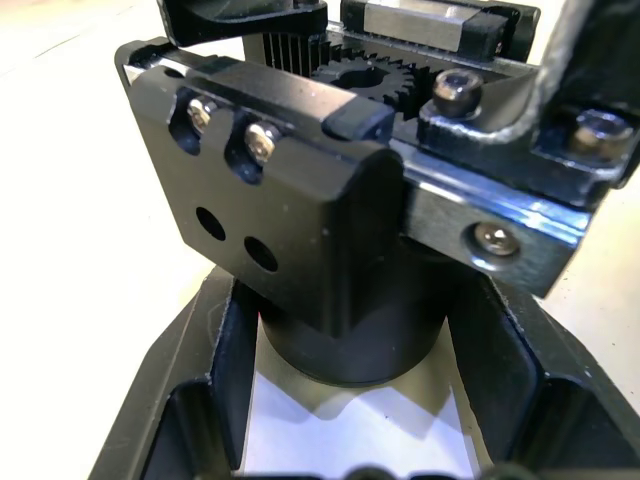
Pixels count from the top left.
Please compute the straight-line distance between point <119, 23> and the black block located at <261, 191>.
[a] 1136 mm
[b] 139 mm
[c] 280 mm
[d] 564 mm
c
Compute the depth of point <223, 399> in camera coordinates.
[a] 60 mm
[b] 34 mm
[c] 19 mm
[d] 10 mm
a
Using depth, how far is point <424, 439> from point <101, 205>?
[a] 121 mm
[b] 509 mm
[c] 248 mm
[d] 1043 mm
a
